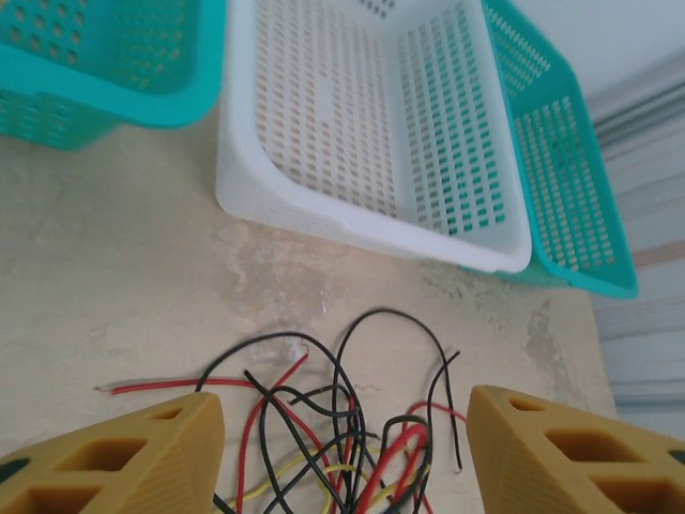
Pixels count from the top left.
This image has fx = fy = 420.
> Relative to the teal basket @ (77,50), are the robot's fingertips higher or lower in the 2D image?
lower
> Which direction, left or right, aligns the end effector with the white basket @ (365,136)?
right
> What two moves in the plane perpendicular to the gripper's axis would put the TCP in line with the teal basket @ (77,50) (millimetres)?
159 millimetres to the left, 73 millimetres up
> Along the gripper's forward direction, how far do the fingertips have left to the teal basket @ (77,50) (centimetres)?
20.6 centimetres
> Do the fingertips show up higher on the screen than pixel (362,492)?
yes
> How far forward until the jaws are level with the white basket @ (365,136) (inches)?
13.4 inches
